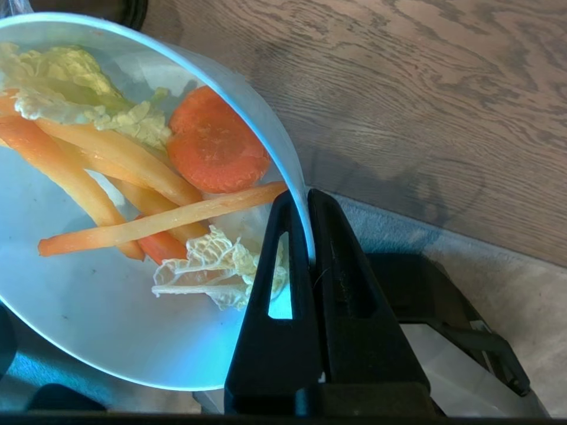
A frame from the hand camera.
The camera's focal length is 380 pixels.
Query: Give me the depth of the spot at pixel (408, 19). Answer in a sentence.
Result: The z-distance from the camera to the spot at pixel (408, 19) is 51.5 centimeters.
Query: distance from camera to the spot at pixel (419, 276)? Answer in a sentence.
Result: The spot at pixel (419, 276) appears at a camera distance of 65.4 centimeters.
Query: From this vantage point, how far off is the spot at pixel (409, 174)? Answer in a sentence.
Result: The spot at pixel (409, 174) lies at roughly 65.4 centimeters from the camera.
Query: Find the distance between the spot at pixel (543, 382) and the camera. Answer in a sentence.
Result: The distance between the lens and the spot at pixel (543, 382) is 98.2 centimeters.
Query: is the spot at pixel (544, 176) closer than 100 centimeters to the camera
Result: Yes.
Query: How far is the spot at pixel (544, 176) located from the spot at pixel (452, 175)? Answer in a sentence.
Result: The actual distance between the spot at pixel (544, 176) and the spot at pixel (452, 175) is close to 15.1 centimeters.
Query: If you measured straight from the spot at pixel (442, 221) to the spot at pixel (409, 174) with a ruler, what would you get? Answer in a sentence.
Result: The Euclidean distance from the spot at pixel (442, 221) to the spot at pixel (409, 174) measures 12.5 centimeters.
